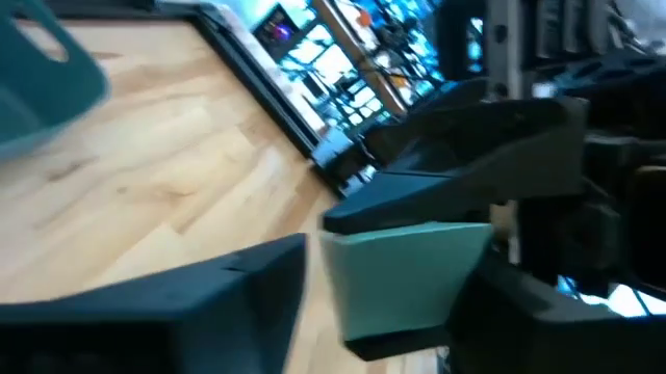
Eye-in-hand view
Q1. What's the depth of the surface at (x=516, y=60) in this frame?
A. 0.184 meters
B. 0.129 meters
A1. B

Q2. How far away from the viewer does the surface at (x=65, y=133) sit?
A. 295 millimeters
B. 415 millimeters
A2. A

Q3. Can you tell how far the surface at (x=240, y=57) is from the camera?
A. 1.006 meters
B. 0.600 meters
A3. B

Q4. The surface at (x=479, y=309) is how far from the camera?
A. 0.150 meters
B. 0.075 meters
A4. B

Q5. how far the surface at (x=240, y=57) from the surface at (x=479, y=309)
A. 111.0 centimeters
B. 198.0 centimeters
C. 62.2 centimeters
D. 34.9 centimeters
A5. C

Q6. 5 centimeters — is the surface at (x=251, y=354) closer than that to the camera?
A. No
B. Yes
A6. A

